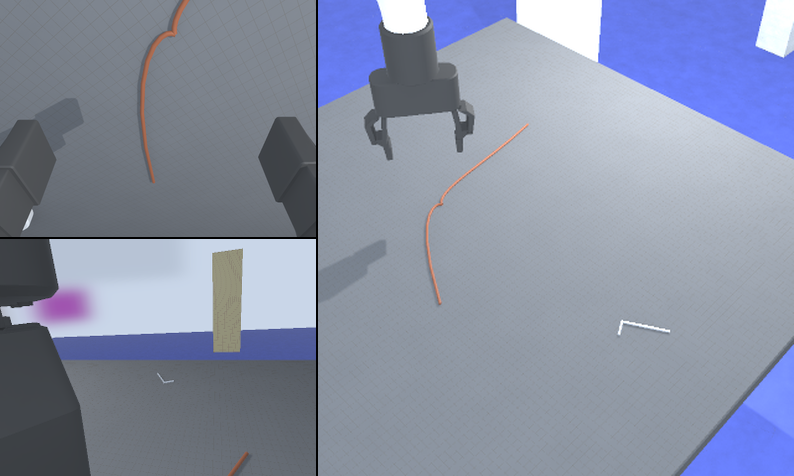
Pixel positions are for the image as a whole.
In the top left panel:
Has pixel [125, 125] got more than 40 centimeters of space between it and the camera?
no

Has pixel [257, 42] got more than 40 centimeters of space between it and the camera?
no

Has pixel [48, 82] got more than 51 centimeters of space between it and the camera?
no

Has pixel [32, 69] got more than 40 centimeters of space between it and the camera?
no

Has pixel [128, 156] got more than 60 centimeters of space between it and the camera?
no

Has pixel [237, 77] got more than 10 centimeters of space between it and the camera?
yes

